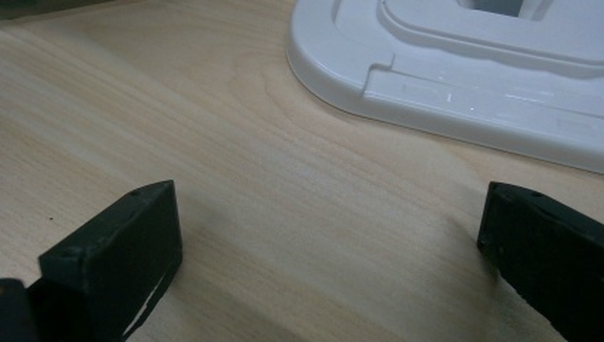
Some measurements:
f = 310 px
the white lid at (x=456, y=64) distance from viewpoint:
12.4 cm
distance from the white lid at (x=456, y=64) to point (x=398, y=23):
2.9 cm
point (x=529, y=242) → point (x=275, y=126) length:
8.5 cm
